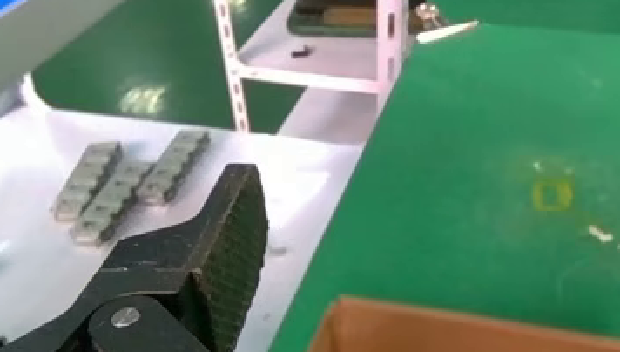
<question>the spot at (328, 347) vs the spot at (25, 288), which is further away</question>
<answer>The spot at (25, 288).</answer>
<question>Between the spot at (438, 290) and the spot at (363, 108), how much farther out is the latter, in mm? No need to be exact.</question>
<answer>~1489 mm.</answer>
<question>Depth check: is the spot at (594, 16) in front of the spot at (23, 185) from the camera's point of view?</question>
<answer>No.</answer>
